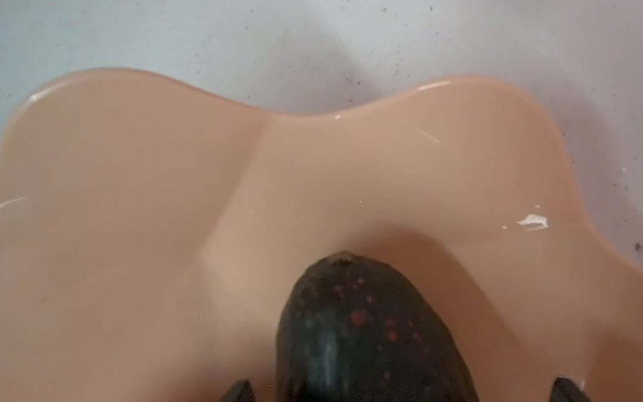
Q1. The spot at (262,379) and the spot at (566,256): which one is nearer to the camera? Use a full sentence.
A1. Of the spot at (262,379) and the spot at (566,256), the shallower in depth is the spot at (566,256).

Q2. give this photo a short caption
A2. dark speckled object in a peach dish

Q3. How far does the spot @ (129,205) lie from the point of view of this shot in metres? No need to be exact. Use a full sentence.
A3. The z-distance from the camera to the spot @ (129,205) is 0.12 metres.

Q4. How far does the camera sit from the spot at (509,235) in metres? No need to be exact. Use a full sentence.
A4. From the viewpoint of this photo, the spot at (509,235) is 0.12 metres away.

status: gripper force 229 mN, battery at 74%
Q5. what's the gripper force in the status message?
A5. the gripper force is 229 mN.

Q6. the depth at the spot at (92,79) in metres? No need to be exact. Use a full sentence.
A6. Looking through the camera, the spot at (92,79) is about 0.10 metres away.

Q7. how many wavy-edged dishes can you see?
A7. there is one wavy-edged dish.

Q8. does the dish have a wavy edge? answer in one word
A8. yes

